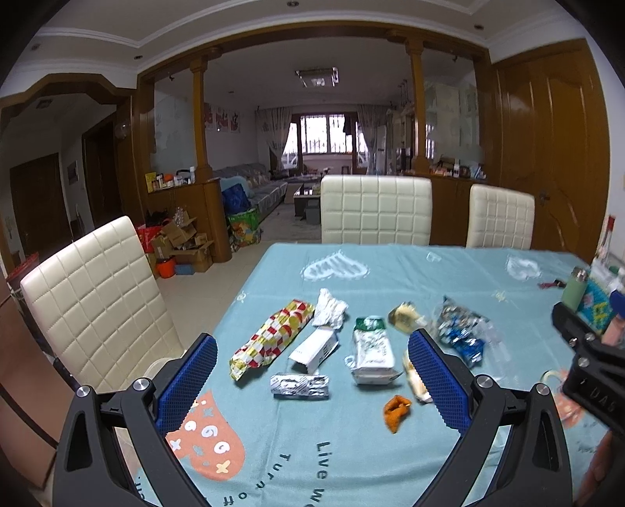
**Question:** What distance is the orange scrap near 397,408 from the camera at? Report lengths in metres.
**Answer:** 0.250 metres.

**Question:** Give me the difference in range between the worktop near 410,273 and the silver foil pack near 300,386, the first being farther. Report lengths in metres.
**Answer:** 0.288 metres.

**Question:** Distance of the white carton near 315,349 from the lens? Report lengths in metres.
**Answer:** 0.328 metres.

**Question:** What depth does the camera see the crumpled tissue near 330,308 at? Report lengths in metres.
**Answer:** 0.414 metres.

